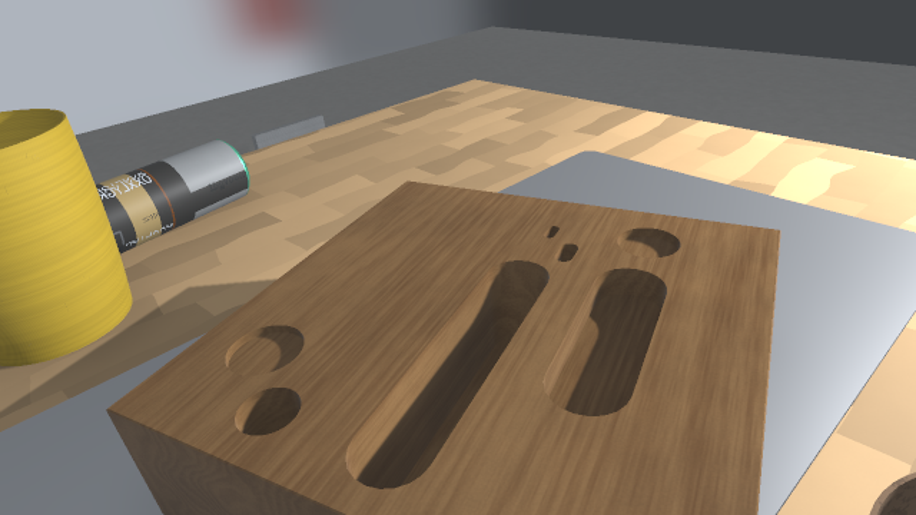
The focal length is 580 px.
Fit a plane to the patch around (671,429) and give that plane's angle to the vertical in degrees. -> 90
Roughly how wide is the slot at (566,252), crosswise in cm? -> 0.8
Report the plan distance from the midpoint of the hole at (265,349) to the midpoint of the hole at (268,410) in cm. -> 3.5
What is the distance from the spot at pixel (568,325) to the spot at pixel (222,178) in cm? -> 35.6
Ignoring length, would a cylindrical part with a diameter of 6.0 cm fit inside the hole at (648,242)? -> No.
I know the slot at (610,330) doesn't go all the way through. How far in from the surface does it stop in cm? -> 1.4
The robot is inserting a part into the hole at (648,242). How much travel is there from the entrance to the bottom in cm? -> 0.5
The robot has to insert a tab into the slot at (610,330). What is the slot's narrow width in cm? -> 3.0
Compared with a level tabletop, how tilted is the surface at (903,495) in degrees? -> 89
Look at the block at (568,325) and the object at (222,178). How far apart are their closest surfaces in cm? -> 19.5
